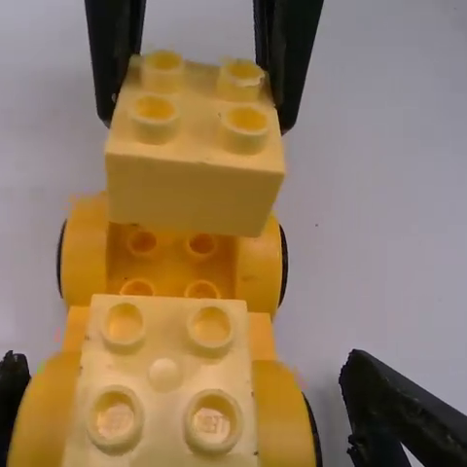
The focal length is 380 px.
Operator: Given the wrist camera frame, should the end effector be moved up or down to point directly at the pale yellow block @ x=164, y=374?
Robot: Up.
